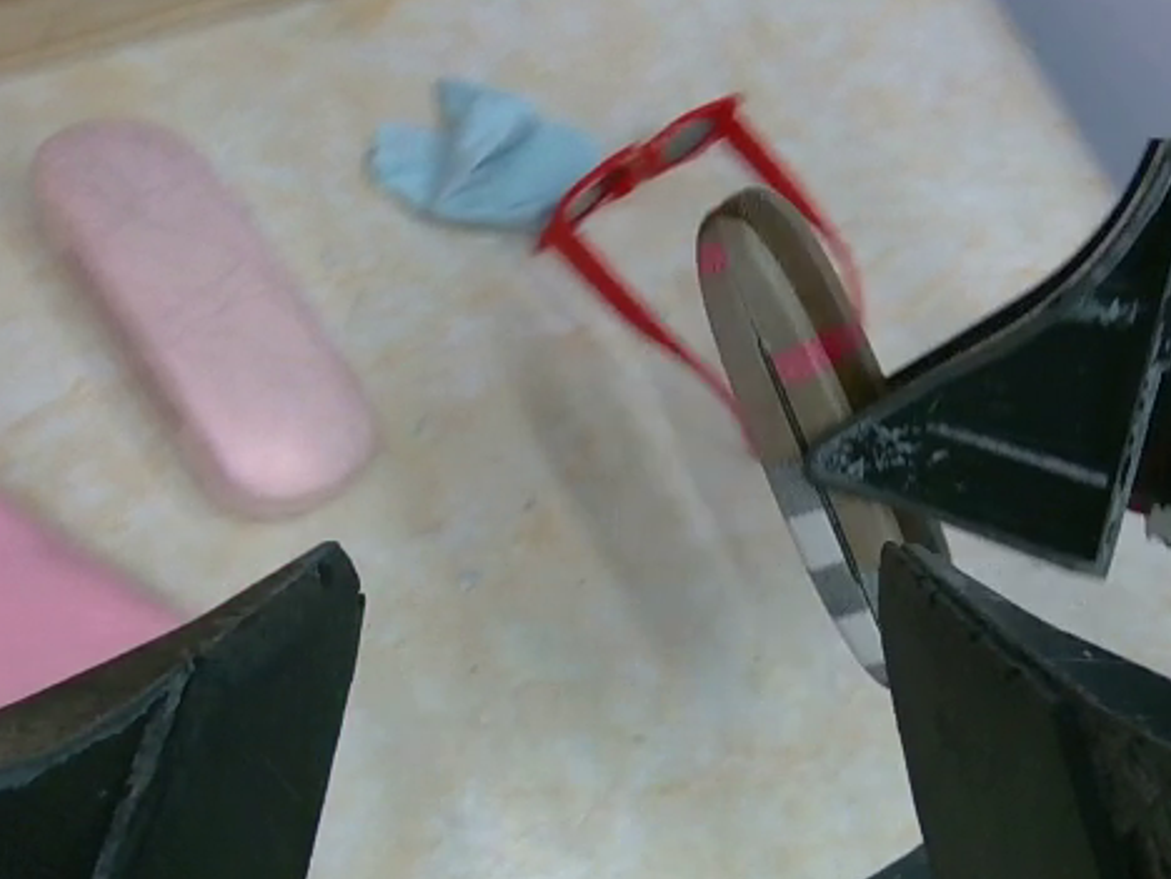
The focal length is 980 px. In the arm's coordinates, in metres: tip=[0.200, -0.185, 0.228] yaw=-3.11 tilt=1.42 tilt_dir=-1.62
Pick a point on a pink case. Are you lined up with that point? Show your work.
Pink case: at (263, 399)
Spot straight below the gripper: (344, 804)
Error right in the image ≈ -0.052 m
Error up in the image ≈ 0.119 m
Image right, in the arm's axes = (cos(yaw), sin(yaw)) = (cos(-3.11), sin(-3.11)) = (-1.000, -0.032)
Image up, in the arm's axes = (-sin(yaw), cos(yaw)) = (0.032, -1.000)
Move = error right * image right + error up * image up = -0.052 * (-1.000, -0.032) + 0.119 * (0.032, -1.000) = (0.056, -0.117) m
Target = tip + move = (0.200, -0.185) + (0.056, -0.117) = (0.256, -0.302) m
Length of the move = sqrt(0.056^2 + (-0.117)^2) = 0.130 m
Lined up (within 0.02 m)? 0.130 >= 0.02, so no
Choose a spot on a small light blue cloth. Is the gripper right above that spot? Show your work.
Small light blue cloth: at (496, 166)
Spot straight below the gripper: (344, 804)
Error right in the image ≈ 0.026 m
Error up in the image ≈ 0.276 m
Image right, in the arm's axes = (cos(yaw), sin(yaw)) = (cos(-3.11), sin(-3.11)) = (-1.000, -0.032)
Image up, in the arm's axes = (-sin(yaw), cos(yaw)) = (0.032, -1.000)
Move = error right * image right + error up * image up = 0.026 * (-1.000, -0.032) + 0.276 * (0.032, -1.000) = (-0.017, -0.277) m
Target = tip + move = (0.200, -0.185) + (-0.017, -0.277) = (0.183, -0.462) m
Length of the move = sqrt((-0.017)^2 + (-0.277)^2) = 0.278 m
Lined up (within 0.02 m)? 0.278 >= 0.02, so no
